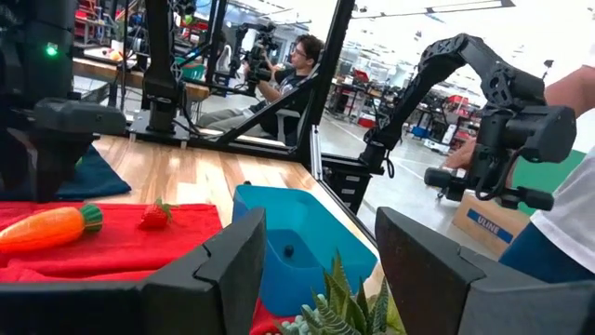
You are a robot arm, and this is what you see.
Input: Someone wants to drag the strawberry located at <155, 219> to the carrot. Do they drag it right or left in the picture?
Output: left
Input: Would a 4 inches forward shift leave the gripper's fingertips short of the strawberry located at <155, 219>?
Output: Yes.
